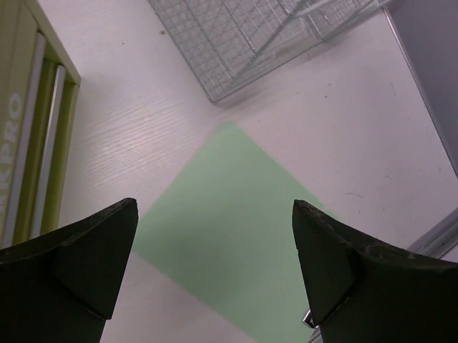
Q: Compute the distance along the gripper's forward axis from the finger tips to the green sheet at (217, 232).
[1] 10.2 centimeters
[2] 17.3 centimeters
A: [1] 10.2 centimeters
